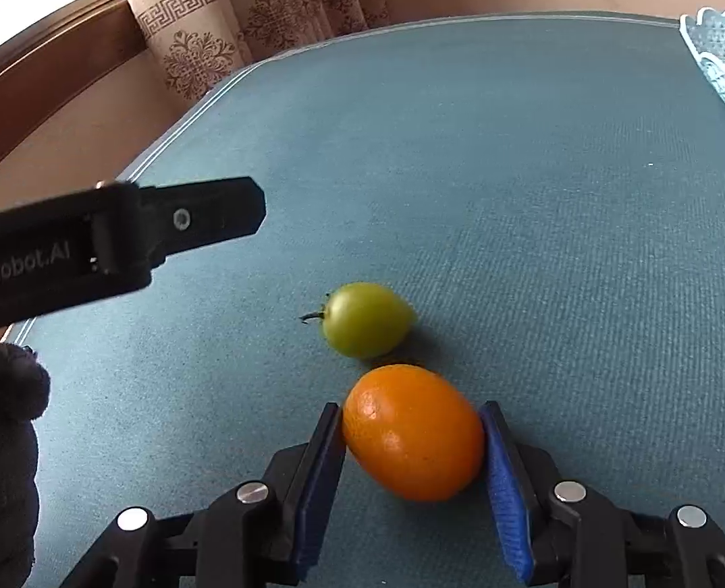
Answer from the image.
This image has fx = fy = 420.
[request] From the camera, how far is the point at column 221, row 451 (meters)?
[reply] 0.16
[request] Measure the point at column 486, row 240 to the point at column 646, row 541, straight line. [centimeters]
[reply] 14
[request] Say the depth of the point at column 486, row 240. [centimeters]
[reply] 18
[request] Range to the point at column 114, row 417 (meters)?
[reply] 0.19
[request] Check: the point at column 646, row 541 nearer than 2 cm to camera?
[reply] no
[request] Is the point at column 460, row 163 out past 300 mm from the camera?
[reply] no
